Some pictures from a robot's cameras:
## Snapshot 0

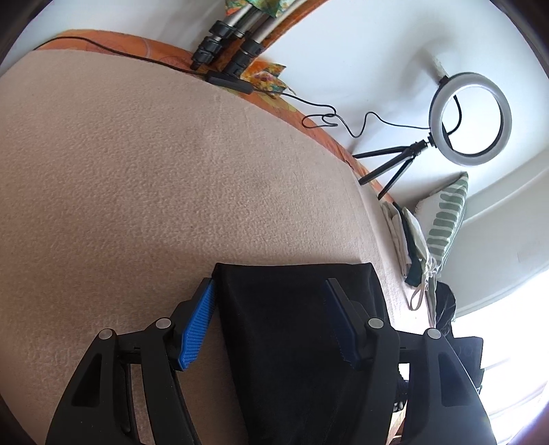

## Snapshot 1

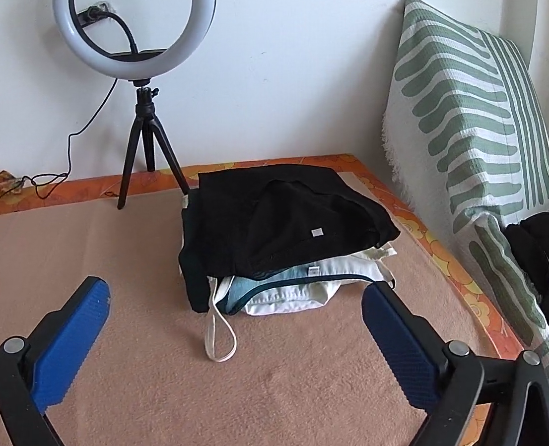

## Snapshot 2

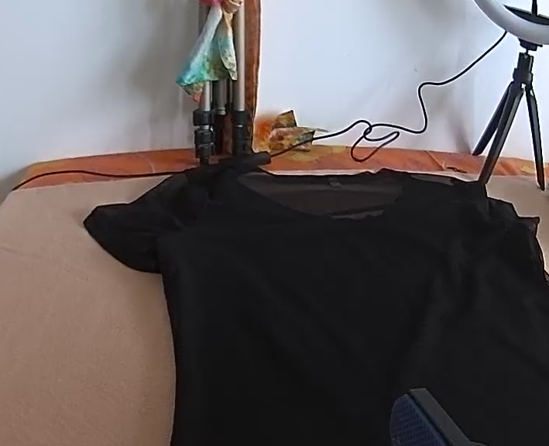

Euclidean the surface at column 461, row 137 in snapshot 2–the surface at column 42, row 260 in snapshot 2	68 centimetres.
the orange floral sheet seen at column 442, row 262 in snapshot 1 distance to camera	51 centimetres.
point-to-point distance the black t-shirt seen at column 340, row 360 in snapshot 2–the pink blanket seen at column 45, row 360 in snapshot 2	23 centimetres.
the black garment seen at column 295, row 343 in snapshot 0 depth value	14 centimetres.
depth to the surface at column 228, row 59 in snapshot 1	55 centimetres.
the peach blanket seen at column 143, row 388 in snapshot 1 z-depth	29 centimetres.
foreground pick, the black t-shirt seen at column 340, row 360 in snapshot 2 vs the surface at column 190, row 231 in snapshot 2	The black t-shirt seen at column 340, row 360 in snapshot 2.
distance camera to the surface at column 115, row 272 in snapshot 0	9 centimetres.
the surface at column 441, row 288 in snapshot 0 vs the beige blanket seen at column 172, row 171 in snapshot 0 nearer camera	The beige blanket seen at column 172, row 171 in snapshot 0.
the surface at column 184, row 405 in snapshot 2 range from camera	31 centimetres.
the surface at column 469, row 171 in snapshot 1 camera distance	54 centimetres.
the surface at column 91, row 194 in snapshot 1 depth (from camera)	53 centimetres.
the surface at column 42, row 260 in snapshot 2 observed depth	45 centimetres.
